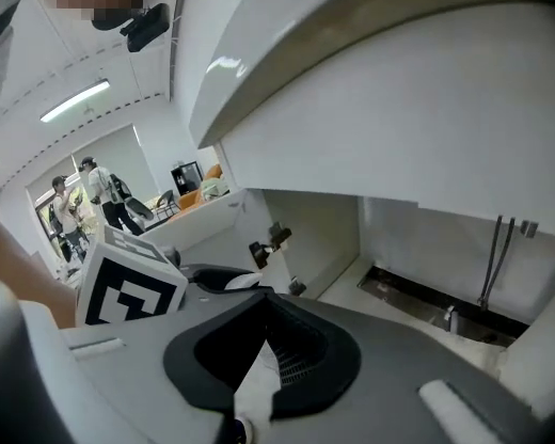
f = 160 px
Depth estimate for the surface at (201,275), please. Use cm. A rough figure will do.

It's about 19 centimetres away.

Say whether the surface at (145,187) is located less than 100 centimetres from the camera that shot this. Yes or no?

no

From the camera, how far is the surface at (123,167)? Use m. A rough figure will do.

About 2.48 metres.

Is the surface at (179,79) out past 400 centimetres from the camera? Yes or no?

no

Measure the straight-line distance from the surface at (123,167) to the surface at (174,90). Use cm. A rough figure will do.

Roughly 195 centimetres in a straight line.

